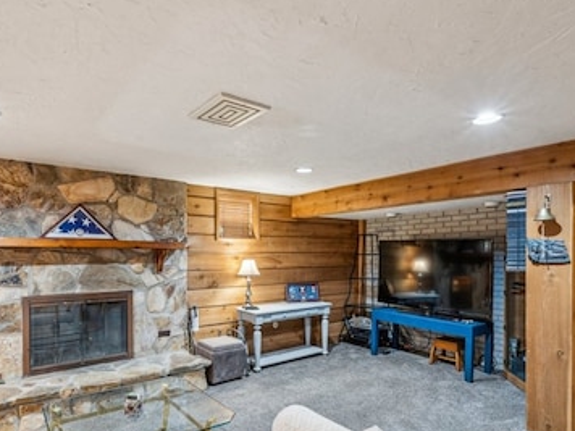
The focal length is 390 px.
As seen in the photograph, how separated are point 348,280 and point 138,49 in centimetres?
497

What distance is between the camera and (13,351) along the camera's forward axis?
10.3 ft

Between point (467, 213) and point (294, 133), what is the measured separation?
3.40 m

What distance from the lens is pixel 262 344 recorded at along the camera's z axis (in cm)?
490

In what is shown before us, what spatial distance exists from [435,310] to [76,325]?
157 inches

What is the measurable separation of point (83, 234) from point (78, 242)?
0.49 feet

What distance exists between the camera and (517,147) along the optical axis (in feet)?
9.72

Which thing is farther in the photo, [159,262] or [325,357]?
[325,357]

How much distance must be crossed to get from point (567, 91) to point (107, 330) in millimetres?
3904

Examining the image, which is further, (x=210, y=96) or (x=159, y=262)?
(x=159, y=262)

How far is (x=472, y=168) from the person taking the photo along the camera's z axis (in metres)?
3.32

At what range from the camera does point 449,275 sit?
15.4ft

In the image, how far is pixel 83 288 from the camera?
3.55 m

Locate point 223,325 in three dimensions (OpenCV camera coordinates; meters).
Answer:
(-0.78, 1.34, 4.60)

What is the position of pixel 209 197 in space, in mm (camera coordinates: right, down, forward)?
(-928, -186, 4590)

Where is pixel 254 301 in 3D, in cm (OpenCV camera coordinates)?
(-44, 112, 494)

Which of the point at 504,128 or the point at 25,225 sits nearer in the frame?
the point at 504,128

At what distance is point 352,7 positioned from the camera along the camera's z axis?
130 centimetres

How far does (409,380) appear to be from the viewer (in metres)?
4.07

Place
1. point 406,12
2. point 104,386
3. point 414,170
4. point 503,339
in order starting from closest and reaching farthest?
point 406,12 → point 104,386 → point 414,170 → point 503,339

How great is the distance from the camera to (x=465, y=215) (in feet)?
16.8

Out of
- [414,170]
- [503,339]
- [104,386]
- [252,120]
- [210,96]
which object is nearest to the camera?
[210,96]

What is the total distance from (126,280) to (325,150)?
7.70ft
